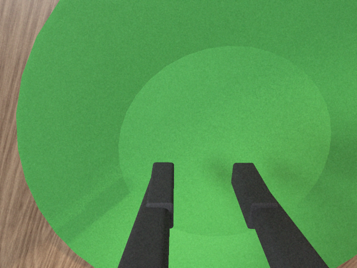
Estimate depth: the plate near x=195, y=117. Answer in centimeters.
That's 11.8 cm.
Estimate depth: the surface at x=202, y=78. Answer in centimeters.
That's 11.0 cm.
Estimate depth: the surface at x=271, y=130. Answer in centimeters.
That's 12.2 cm.
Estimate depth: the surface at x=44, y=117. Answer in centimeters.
That's 10.5 cm.
